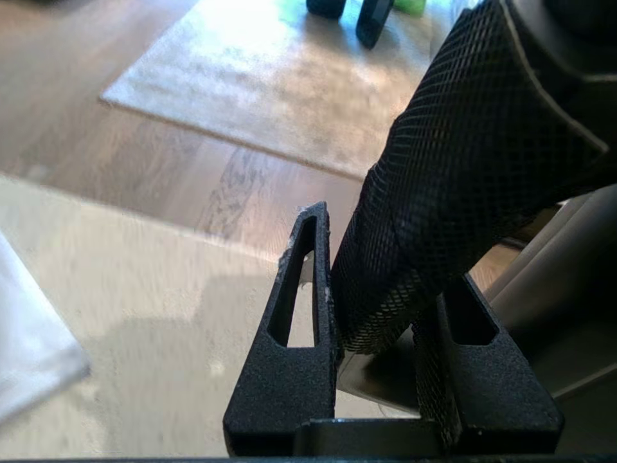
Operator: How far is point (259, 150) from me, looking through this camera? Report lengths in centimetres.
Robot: 179.2
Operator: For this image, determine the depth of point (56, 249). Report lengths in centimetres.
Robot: 35.3
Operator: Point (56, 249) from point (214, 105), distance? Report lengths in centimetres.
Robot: 169.9
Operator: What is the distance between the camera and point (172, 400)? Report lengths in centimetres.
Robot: 29.2
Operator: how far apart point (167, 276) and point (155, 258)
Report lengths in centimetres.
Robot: 2.1
